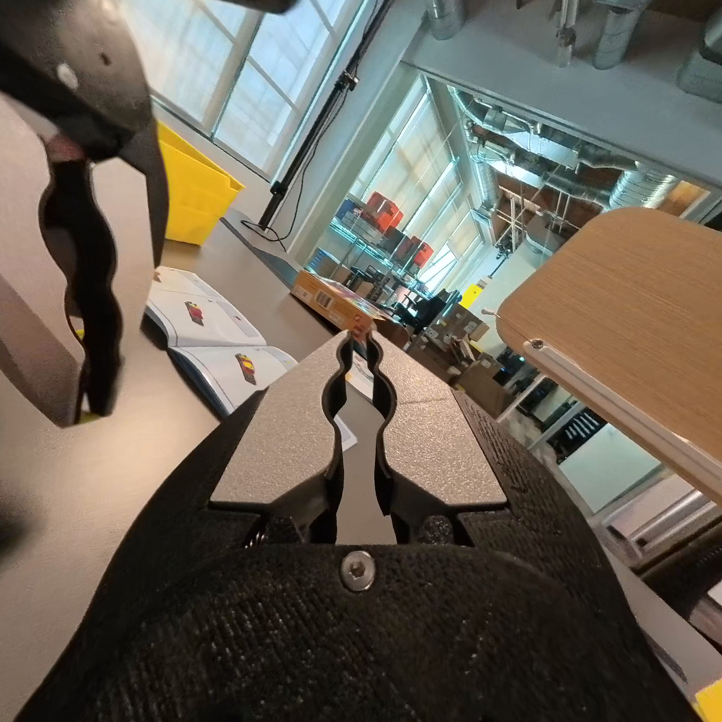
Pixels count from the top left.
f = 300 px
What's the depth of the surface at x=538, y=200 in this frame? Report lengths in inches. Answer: 193 in.
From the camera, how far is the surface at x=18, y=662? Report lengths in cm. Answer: 8 cm.
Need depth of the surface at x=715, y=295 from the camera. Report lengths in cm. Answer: 31 cm.
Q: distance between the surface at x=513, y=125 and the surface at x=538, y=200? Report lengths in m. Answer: 2.13 m.
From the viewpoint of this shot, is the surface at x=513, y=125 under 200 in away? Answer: Yes.
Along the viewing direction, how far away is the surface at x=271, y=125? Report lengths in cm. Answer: 293 cm.
